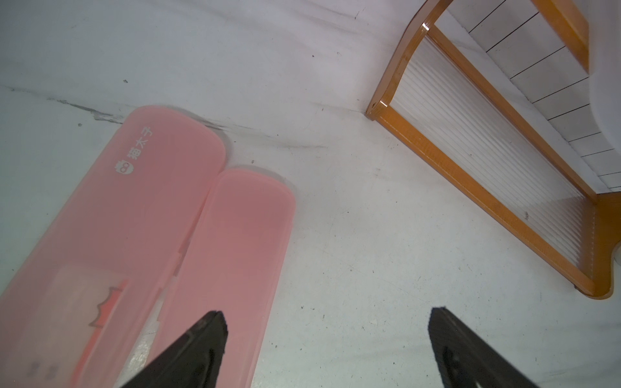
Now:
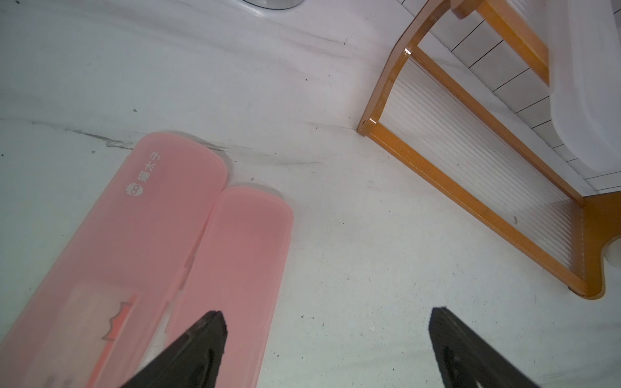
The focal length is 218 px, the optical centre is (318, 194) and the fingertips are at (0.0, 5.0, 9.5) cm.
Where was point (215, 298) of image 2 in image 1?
[212, 287]
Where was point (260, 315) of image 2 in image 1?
[259, 306]
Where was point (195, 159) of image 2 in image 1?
[191, 137]
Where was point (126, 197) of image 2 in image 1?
[115, 176]
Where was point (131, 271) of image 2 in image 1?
[121, 254]
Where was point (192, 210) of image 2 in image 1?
[188, 192]
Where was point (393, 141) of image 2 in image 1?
[404, 127]
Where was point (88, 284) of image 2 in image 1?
[73, 267]
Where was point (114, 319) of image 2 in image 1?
[102, 305]
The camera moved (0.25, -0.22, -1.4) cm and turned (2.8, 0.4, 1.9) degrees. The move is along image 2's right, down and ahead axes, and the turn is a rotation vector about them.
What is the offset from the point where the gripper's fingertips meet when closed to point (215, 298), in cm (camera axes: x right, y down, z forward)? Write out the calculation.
In image 1: (212, 287)
Lens distortion: small
Without the rotation = (212, 287) rotated by (-2.8, -0.4, -1.9) degrees = (211, 304)
Shift in y = 304 − 298 = 6 px, too small to triangulate
Depth ≈ 18.2 cm
Right of the camera ≈ -8.7 cm
Down from the camera ≈ 8.1 cm
Offset = (right, down, depth) − fingertips = (-8.7, 8.1, 18.2) − (0.0, 5.0, 9.5) = (-8.7, 3.1, 8.7) cm
Is that point where the fingertips would close? no
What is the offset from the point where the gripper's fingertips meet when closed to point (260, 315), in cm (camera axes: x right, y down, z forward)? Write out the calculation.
In image 1: (259, 306)
Lens distortion: small
Without the rotation = (259, 306) rotated by (-2.8, -0.4, -1.9) degrees = (260, 322)
Shift in y = 322 − 315 = 7 px, too small to triangulate
Depth ≈ 18.9 cm
Right of the camera ≈ -5.1 cm
Down from the camera ≈ 9.8 cm
Offset = (right, down, depth) − fingertips = (-5.1, 9.8, 18.9) − (0.0, 5.0, 9.5) = (-5.1, 4.8, 9.4) cm
Is that point where the fingertips would close? no
